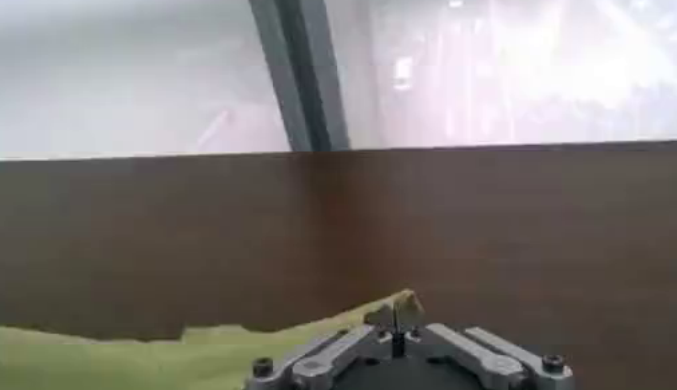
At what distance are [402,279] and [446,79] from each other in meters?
0.357

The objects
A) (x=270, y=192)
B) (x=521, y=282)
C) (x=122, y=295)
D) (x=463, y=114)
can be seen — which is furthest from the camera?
(x=463, y=114)

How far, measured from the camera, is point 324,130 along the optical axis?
0.677 meters

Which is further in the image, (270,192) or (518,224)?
(270,192)

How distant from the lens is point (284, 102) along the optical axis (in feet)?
2.191

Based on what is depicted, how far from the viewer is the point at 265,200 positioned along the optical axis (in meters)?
0.460

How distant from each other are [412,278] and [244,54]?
0.447 meters

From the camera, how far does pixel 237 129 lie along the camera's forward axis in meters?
0.703

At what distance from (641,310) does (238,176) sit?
1.346 ft

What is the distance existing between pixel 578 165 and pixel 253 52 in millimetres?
452

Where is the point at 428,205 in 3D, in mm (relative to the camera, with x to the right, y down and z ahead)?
(84, 10, 400)

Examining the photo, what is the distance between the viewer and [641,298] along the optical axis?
271 mm

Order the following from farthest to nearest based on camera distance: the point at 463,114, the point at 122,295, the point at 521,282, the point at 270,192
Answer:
the point at 463,114 > the point at 270,192 > the point at 122,295 > the point at 521,282

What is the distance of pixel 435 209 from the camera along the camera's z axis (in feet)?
1.286

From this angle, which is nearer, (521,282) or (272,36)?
(521,282)

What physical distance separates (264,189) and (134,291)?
0.162 m

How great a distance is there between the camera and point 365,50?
597mm

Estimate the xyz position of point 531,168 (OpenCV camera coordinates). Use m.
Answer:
(0.192, -0.027, 0.419)

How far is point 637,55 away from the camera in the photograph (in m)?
0.516

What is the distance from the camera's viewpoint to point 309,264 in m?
0.363

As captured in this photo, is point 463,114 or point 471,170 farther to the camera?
point 463,114

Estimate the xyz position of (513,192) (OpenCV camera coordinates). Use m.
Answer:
(0.162, -0.003, 0.394)

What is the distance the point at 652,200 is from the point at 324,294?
28.6 cm
